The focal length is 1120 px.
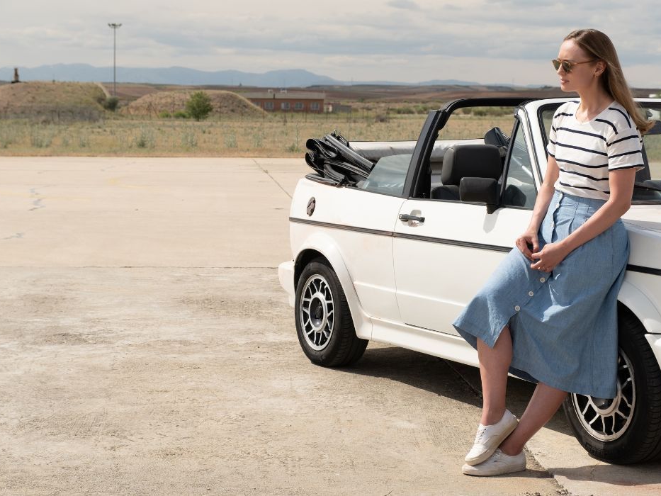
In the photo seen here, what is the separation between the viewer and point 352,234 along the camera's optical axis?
6.53 m

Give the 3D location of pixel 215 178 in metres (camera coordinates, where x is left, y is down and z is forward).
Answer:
(2.39, -1.45, 23.17)

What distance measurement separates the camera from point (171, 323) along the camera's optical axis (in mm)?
8240

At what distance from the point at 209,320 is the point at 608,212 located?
4.44m

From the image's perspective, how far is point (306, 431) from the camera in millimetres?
5491

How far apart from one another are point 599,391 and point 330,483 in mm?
1178

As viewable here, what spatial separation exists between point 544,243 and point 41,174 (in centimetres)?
2030

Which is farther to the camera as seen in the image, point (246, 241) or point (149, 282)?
point (246, 241)

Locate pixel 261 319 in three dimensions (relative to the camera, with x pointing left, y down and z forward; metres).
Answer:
(0.52, 0.54, 8.47)

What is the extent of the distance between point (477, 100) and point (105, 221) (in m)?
9.40

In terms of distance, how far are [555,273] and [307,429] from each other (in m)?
1.61

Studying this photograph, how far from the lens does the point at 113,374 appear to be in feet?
21.7

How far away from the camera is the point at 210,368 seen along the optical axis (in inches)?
268

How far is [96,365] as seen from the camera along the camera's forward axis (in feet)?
22.5

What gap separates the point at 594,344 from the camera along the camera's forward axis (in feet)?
15.1

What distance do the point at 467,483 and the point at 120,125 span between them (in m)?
69.9

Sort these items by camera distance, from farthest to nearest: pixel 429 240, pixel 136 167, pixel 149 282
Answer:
pixel 136 167 > pixel 149 282 > pixel 429 240

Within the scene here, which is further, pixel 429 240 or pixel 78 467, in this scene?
pixel 429 240

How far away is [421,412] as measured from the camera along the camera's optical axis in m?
5.89

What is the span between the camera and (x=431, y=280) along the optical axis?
19.0 ft

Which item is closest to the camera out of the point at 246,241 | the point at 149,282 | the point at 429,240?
the point at 429,240

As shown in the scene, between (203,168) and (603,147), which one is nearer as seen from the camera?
(603,147)

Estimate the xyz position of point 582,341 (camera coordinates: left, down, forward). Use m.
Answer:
(-1.04, 0.39, 4.61)
